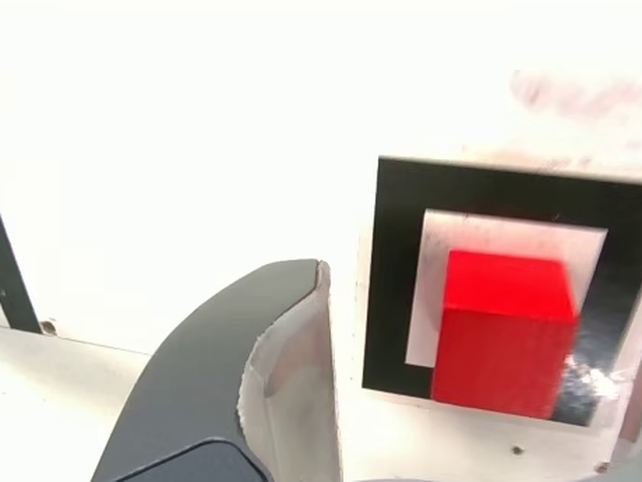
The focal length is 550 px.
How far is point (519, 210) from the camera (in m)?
0.187
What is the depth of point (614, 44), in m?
0.155
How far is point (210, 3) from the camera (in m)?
0.175
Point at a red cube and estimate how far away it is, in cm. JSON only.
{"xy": [510, 326], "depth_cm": 17.0}
